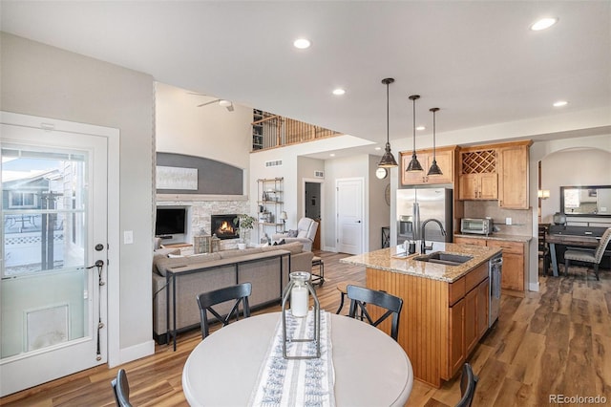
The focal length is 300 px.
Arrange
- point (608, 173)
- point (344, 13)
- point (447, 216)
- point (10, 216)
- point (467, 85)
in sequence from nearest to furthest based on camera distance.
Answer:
point (344, 13)
point (10, 216)
point (467, 85)
point (447, 216)
point (608, 173)

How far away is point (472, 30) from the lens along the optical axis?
7.06 ft

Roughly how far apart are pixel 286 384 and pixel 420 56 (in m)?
2.65

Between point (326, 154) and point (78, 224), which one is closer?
point (78, 224)

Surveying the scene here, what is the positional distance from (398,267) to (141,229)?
96.8 inches

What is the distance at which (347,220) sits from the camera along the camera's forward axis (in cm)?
838

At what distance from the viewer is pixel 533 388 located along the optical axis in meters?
2.38

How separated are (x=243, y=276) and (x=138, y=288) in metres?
1.24

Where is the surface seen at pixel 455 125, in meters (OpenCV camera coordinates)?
(2.47, -1.28, 4.88)

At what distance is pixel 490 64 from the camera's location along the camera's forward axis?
2699 mm

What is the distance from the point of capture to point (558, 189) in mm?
7957

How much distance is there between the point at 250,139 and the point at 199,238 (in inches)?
141

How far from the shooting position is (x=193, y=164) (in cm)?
835

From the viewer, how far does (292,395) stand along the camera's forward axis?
44.3 inches

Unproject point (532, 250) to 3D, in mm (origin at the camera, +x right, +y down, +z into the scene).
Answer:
(3805, 793, 4988)

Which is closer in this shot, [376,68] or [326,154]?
[376,68]

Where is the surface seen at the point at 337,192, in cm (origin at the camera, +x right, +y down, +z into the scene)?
(93, -32, 862)

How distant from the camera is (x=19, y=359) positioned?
2.31m

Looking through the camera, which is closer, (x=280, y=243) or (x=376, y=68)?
(x=376, y=68)

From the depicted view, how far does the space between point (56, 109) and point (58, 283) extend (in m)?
1.46

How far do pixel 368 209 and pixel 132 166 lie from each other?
611 centimetres

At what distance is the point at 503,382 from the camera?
96.7 inches

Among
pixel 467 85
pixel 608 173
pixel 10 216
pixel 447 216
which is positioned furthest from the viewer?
pixel 608 173
